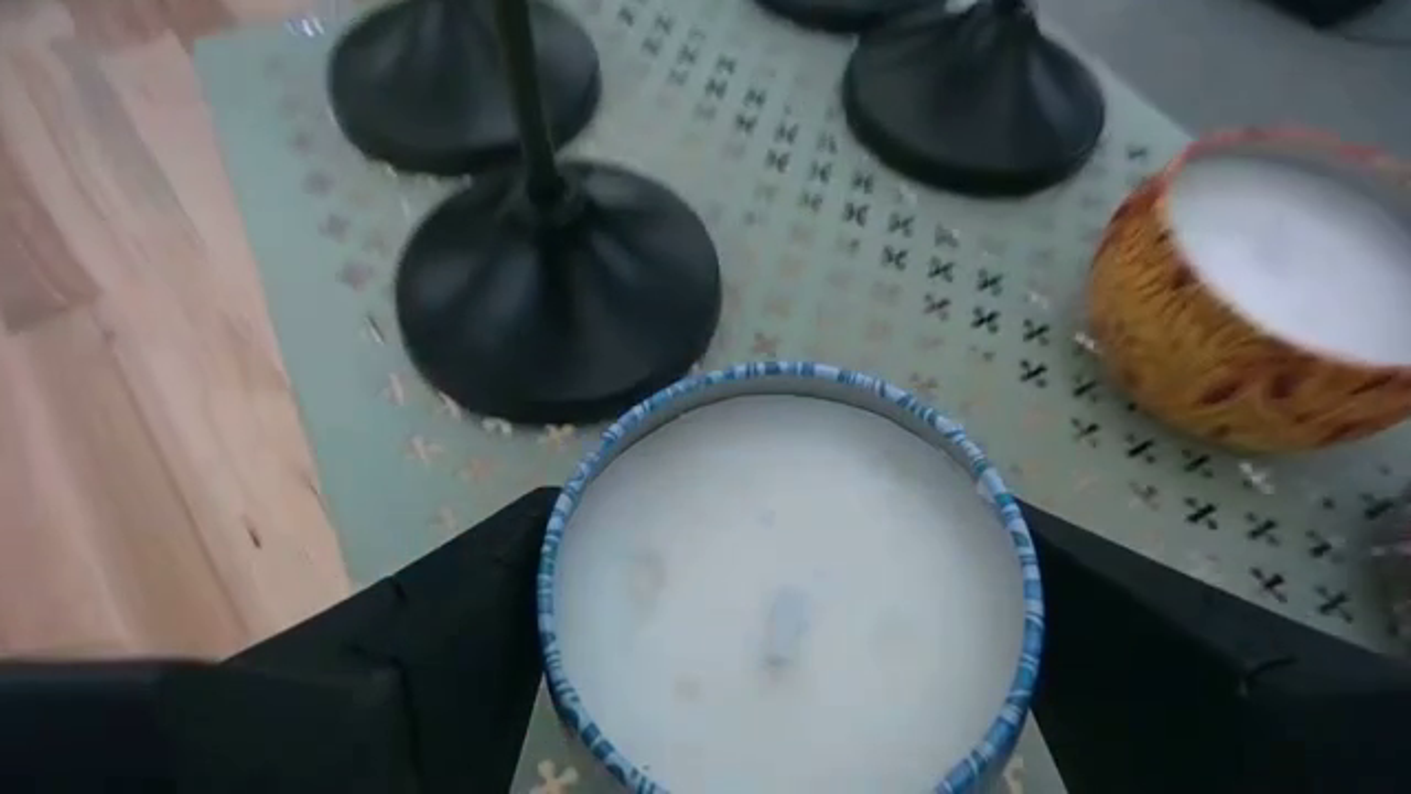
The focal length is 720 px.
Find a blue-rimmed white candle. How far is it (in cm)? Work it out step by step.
Pixel: (788, 578)
Edge pixels: (539, 577), (1039, 577)
Size in pixels = 1039 - 539 = 500 px
Real size ≈ 6.0 cm
Depth = focal length · real size / size in pixels = 720 · 6.0 / 500 = 8.6 cm
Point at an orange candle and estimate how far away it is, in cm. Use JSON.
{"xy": [1266, 279], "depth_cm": 13.7}
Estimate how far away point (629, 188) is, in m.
0.159
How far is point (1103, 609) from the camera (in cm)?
7.7
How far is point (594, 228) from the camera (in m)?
0.145
